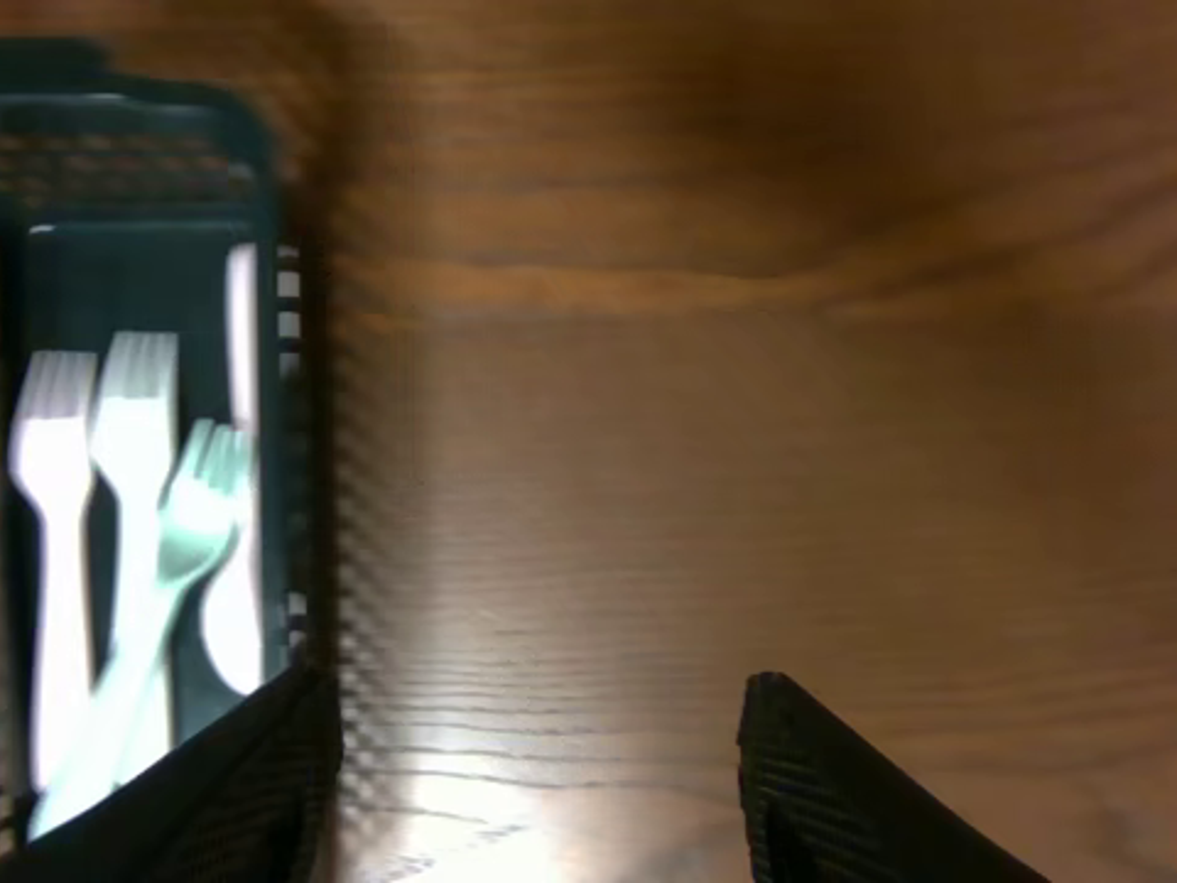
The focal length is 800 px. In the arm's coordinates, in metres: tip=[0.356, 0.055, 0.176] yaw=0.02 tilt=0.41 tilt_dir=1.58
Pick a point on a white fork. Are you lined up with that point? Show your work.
White fork: pixel (136, 405)
Where the gripper would land: (535, 528)
Offset right in the picture ≈ -0.136 m
Offset up in the picture ≈ 0.042 m
Picture right, in the arm's axes = (cos(yaw), sin(yaw)) = (cos(0.02), sin(0.02)) = (1.000, 0.020)
Picture up, in the arm's axes = (-sin(yaw), cos(yaw)) = (-0.020, 1.000)
Move = offset right × picture right + offset up × picture up = -0.136 × (1.000, 0.020) + 0.042 × (-0.020, 1.000) = (-0.137, 0.039) m
New position = tip + move = (0.356, 0.055) + (-0.137, 0.039) = (0.219, 0.094) m
Distance to move = √((-0.137)² + 0.039²) = 0.142 m
Lined up (within 0.02 m)? 0.142 ≥ 0.02, so no
